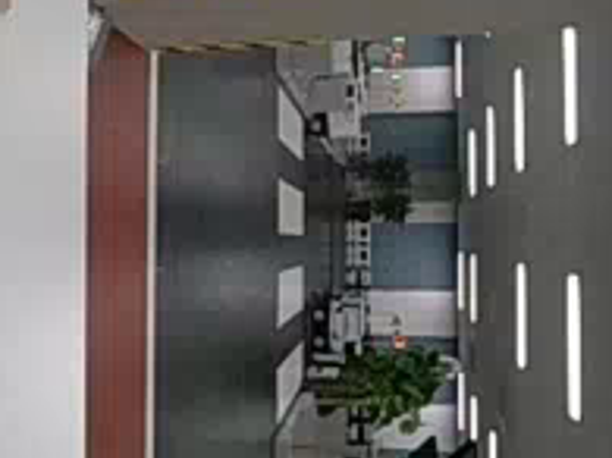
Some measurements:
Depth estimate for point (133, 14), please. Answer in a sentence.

I'd estimate 2.52 m.

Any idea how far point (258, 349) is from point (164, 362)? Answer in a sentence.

The distance is about 2.36 m.

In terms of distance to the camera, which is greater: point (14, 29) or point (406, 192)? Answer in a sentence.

The more distant is point (406, 192).

